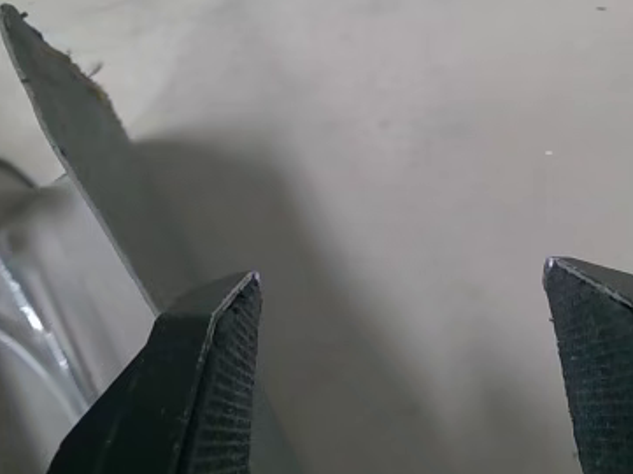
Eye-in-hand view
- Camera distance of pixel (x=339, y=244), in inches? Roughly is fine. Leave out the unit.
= 6
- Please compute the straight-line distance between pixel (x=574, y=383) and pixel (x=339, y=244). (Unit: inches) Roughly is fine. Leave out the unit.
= 3
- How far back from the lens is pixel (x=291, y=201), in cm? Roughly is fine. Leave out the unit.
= 16
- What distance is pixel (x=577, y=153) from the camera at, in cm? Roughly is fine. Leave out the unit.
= 15
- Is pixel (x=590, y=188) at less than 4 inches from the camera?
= no
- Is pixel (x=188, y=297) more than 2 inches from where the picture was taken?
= yes
